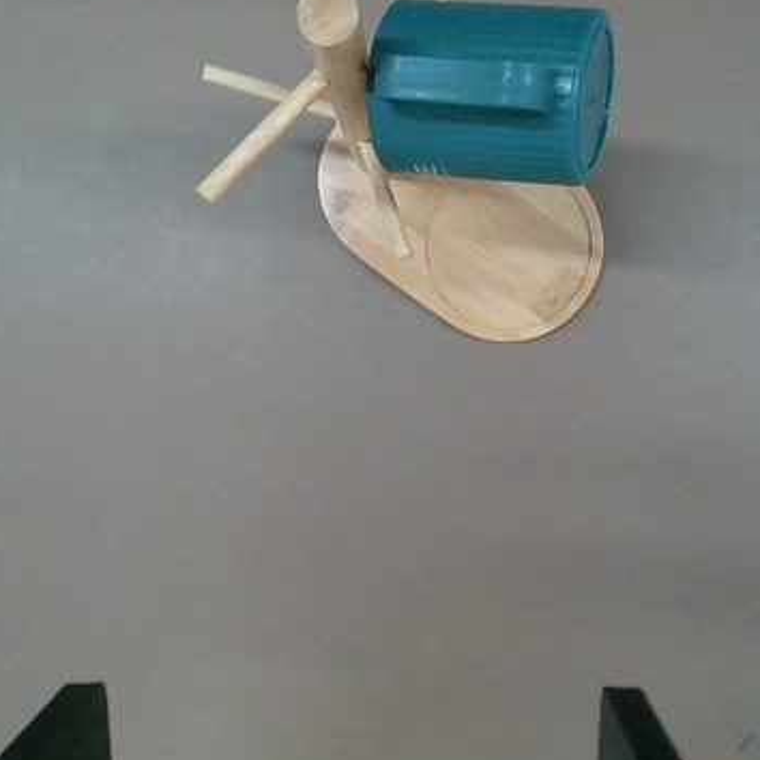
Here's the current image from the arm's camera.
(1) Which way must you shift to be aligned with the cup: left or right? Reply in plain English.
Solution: That's right.
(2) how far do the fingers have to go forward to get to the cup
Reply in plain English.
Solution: Estimated 8 inches.
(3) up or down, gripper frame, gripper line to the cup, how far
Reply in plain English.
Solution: 7 inches up relative to the gripper axis.
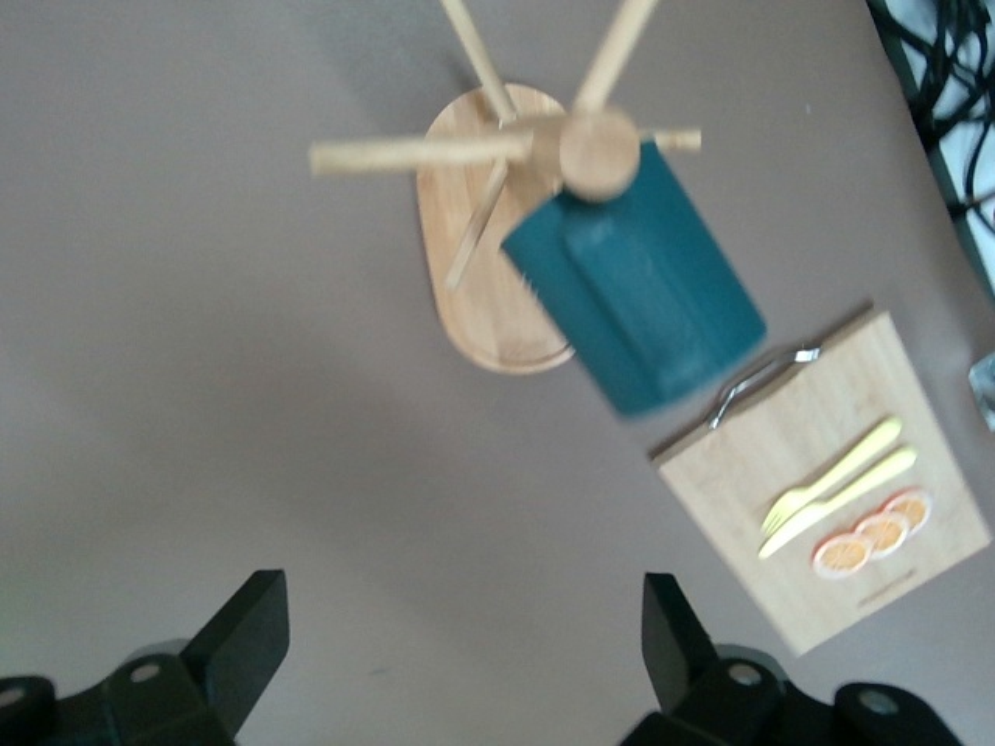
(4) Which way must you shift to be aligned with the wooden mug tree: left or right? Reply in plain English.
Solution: That's right.
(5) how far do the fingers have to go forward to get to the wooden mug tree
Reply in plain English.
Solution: Estimated 3 inches.
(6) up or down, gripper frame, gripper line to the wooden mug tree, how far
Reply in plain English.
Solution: 6 inches up relative to the gripper axis.
